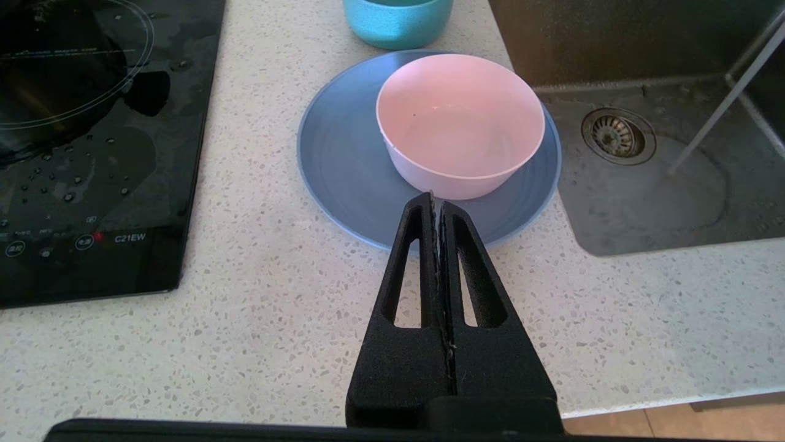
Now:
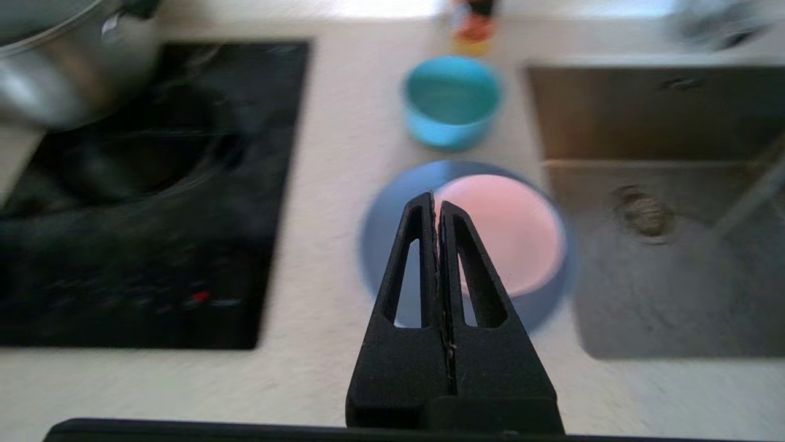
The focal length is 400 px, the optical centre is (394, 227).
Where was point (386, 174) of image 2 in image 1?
[329, 80]
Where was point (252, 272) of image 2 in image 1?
[167, 200]
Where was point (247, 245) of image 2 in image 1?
[158, 170]
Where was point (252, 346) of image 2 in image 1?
[173, 286]
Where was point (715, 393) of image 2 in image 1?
[735, 277]
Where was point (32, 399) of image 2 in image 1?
out of view
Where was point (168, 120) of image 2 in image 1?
[52, 39]
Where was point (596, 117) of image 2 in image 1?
[561, 30]
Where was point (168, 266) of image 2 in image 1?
[55, 203]
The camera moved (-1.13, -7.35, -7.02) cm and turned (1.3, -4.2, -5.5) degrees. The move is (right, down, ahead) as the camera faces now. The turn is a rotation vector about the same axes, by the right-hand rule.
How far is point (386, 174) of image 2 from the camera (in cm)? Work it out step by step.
Same point in image 1: (329, 80)
Lens distortion: small
With the camera's turn undone = (329, 80) rotated by (-1.3, 4.2, 5.5) degrees = (373, 87)
Disparity in y = 87 - 174 = -87 px
Pixels from centre = 87 - 227 = -140 px
Depth = (focal length * move down - pixels from centre * move ahead) / disparity = (400 * (-7.35) - (-140) * (-7.02)) / (-87) = (-2940 - 982.8) / (-87) = -3922.8 / (-87) = 45.1 cm
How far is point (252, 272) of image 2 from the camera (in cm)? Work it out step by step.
Same point in image 1: (167, 200)
Lens distortion: small
With the camera's turn undone = (167, 200) rotated by (-1.3, 4.2, 5.5) degrees = (208, 191)
Disparity in y = 191 - 272 = -81 px
Pixels from centre = 191 - 227 = -36 px
Depth = (focal length * move down - pixels from centre * move ahead) / disparity = (400 * (-7.35) - (-36) * (-7.02)) / (-81) = (-2940 - 252.72) / (-81) = -3192.72 / (-81) = 39.4 cm
